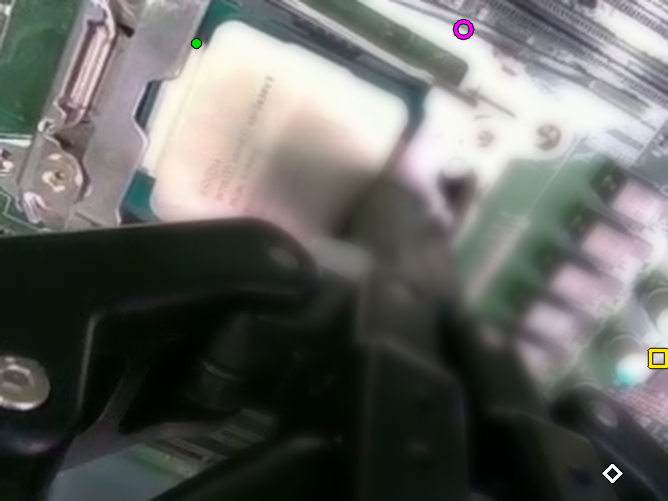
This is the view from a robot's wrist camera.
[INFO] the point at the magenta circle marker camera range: 14.9 centimetres
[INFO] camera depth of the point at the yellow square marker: 18.4 centimetres
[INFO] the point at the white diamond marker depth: 11.1 centimetres
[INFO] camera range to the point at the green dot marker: 14.6 centimetres
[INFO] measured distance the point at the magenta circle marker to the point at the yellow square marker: 9.1 centimetres
